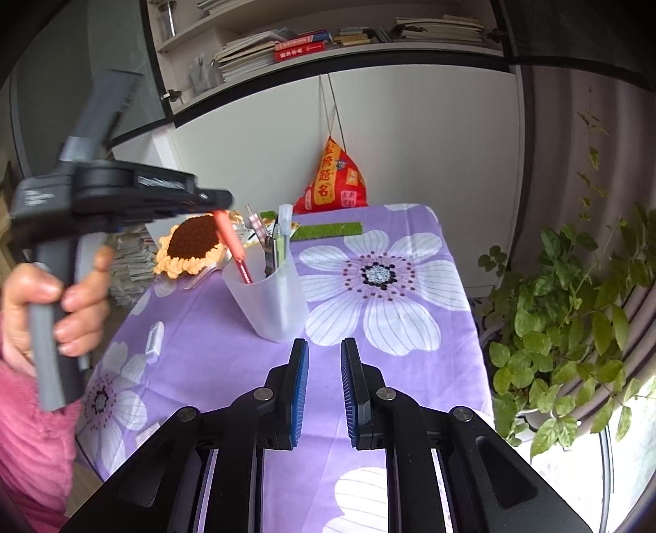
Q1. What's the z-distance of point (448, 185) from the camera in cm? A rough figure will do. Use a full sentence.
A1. From the viewpoint of this photo, point (448, 185) is 62 centimeters away.

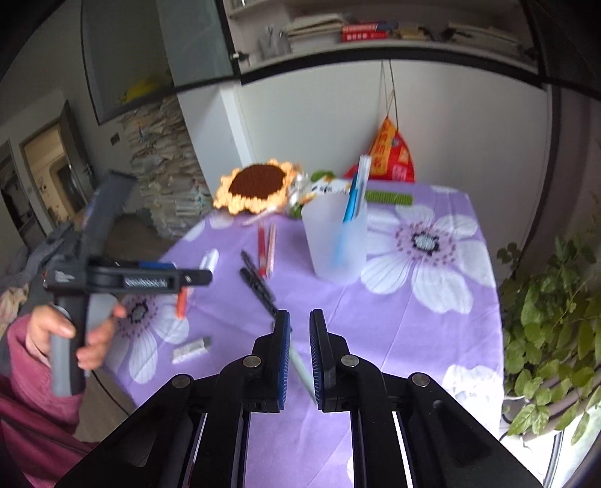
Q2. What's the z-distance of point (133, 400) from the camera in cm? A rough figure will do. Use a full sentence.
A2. From the viewpoint of this photo, point (133, 400) is 20 centimeters away.

